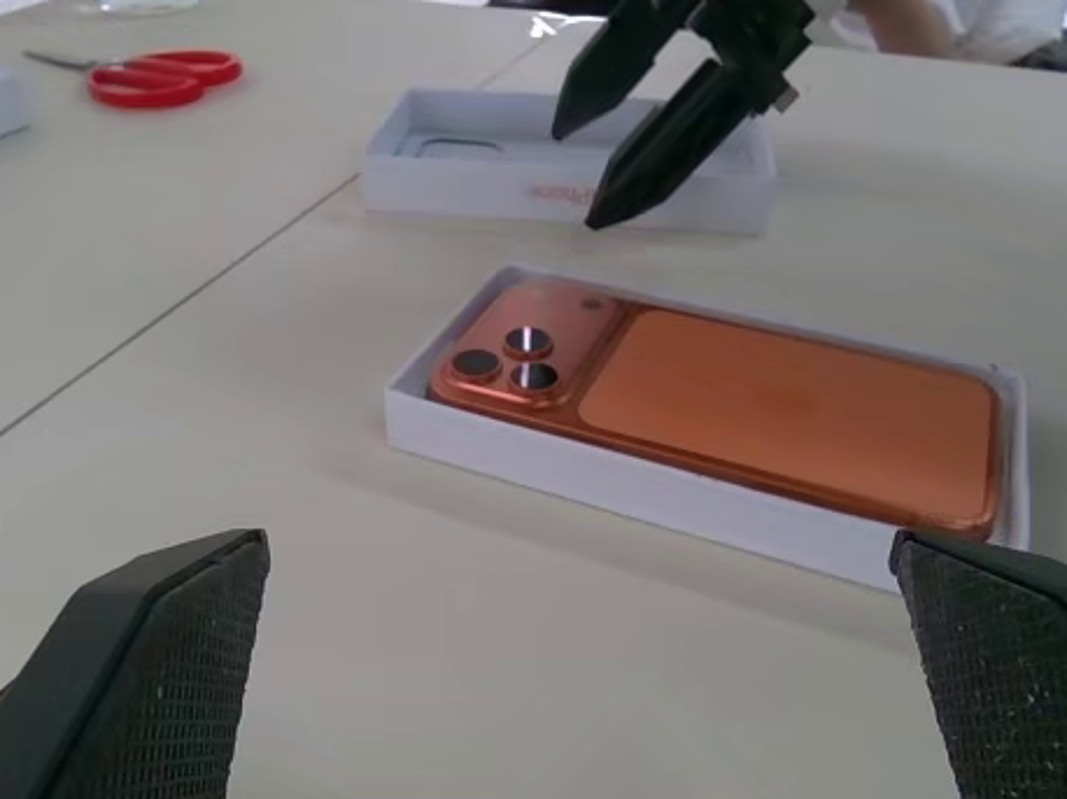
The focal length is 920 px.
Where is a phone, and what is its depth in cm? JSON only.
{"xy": [872, 434], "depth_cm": 26.2}
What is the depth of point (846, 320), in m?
0.345
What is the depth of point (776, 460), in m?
0.252
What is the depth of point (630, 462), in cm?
25.6
